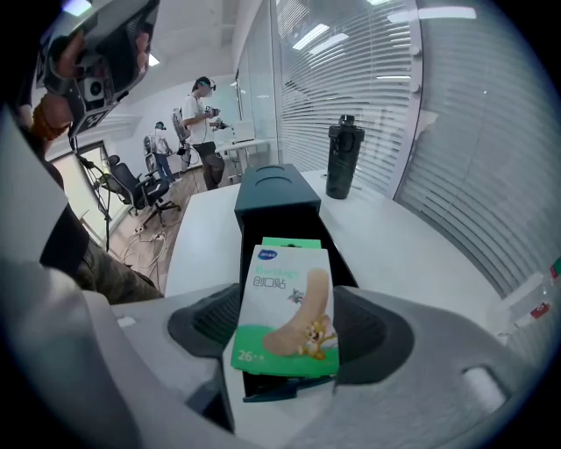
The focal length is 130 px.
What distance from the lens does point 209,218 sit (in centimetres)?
30.8

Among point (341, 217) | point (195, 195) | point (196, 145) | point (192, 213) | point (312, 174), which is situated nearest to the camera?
point (341, 217)

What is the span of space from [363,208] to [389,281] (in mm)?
202

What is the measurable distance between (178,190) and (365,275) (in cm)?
360.3

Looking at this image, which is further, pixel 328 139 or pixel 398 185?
pixel 328 139

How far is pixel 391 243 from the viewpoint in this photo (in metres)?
0.221

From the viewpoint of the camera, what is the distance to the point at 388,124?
0.914 ft

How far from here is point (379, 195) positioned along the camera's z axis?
36.2 centimetres

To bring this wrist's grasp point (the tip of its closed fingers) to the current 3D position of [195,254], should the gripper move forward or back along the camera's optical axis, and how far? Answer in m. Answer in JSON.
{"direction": "forward", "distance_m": 0.117}

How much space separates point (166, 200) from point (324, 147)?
3.129m

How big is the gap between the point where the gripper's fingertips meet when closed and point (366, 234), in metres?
0.229

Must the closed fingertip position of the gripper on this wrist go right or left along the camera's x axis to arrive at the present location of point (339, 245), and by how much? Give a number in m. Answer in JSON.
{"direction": "right", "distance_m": 0.113}

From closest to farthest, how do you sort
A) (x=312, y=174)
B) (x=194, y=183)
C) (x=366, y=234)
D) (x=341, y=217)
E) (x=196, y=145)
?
1. (x=366, y=234)
2. (x=341, y=217)
3. (x=312, y=174)
4. (x=196, y=145)
5. (x=194, y=183)

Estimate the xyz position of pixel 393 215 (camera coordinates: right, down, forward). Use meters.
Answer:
(0.291, -0.016, 0.287)

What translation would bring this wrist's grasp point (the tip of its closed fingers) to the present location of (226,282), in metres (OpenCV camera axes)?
(-0.078, 0.041, 0.077)

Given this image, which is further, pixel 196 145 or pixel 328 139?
pixel 196 145

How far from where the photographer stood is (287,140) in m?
0.986

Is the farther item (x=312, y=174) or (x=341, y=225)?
(x=312, y=174)

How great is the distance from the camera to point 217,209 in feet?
1.121

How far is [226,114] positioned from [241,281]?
418.5 cm

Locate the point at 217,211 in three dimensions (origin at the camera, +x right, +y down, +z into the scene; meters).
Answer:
(-0.172, -0.026, 0.332)

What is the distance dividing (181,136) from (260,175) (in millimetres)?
1885

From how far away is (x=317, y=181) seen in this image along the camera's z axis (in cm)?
44.7

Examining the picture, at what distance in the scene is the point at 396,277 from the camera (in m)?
0.167

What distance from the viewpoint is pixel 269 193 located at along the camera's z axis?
0.247 metres

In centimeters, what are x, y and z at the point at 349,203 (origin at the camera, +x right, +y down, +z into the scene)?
(18.3, -5.0, 33.6)

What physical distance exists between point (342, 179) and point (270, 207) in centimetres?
21.7
